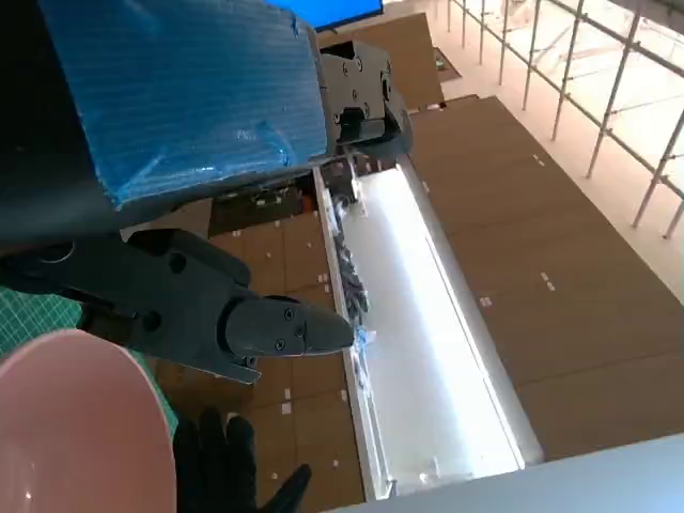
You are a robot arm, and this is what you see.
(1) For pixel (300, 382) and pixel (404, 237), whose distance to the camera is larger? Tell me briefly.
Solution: Farther: pixel (404, 237)
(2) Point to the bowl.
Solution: (75, 429)
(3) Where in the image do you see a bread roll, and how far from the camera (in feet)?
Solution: I can't see the bread roll here.
